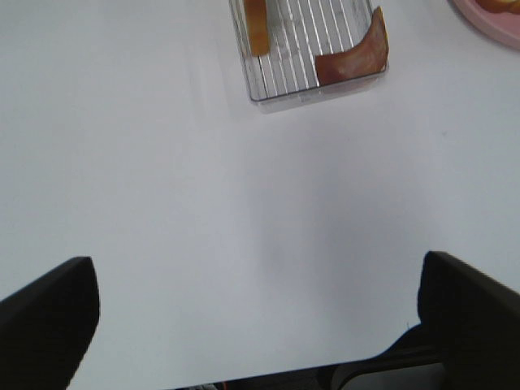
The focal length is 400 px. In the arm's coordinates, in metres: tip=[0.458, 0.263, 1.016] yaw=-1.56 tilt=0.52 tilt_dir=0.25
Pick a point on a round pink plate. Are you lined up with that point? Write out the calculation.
Round pink plate: pixel (500, 26)
Where the gripper would land: (288, 249)
Gap right in the picture ≈ 0.204 m
Gap up in the picture ≈ 0.219 m
Picture right, in the arm's axes = (cos(yaw), sin(yaw)) = (cos(-1.56), sin(-1.56)) = (0.011, -1.000)
Picture up, in the arm's axes = (-sin(yaw), cos(yaw)) = (1.000, 0.011)
Move = gap right × picture right + gap up × picture up = 0.204 × (0.011, -1.000) + 0.219 × (1.000, 0.011) = (0.221, -0.202) m
Goal = tip + move = (0.458, 0.263) + (0.221, -0.202) = (0.679, 0.061) m
Length of the move = √(0.221² + (-0.202)²) = 0.299 m
Lined up (within 0.02 m)? 0.299 ≥ 0.02, so no
